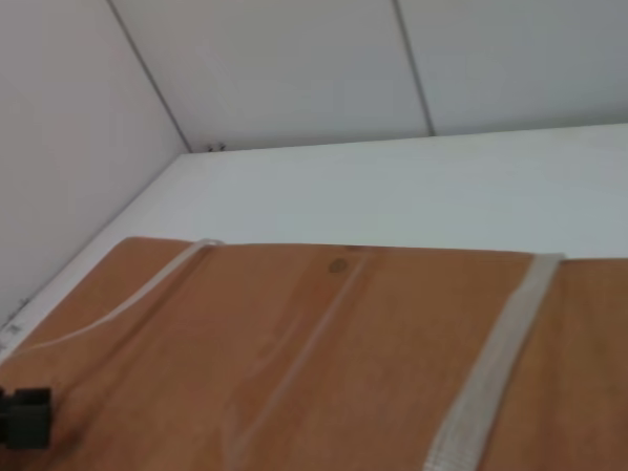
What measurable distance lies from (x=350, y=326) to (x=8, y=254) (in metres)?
0.529

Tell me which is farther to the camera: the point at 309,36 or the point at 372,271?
the point at 309,36

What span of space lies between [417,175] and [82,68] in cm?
50.0

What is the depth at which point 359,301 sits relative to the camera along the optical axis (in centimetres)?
52.7

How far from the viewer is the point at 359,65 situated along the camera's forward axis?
0.731 m

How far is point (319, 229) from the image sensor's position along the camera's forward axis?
67.7cm

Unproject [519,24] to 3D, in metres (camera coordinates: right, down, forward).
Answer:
(0.193, -0.199, 0.602)

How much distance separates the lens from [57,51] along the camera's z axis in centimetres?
85.1

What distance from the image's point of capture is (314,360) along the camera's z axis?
0.493m

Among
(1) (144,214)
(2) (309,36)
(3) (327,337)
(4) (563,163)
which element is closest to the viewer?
(3) (327,337)

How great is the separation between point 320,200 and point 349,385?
0.307 m

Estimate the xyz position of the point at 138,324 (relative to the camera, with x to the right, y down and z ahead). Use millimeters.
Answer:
(-172, 87, 625)

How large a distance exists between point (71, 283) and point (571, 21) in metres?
0.650

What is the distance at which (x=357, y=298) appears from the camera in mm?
532

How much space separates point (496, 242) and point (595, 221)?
0.079m

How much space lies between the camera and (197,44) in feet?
2.809

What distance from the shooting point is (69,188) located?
883 millimetres

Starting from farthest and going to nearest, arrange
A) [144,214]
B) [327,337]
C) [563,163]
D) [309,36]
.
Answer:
1. [144,214]
2. [309,36]
3. [563,163]
4. [327,337]

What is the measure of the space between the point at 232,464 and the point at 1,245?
0.526 m

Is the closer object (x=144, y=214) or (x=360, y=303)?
(x=360, y=303)

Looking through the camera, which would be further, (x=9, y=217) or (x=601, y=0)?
(x=9, y=217)

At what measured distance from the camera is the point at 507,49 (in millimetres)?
625

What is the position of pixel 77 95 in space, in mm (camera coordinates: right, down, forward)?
(-324, -191, 879)
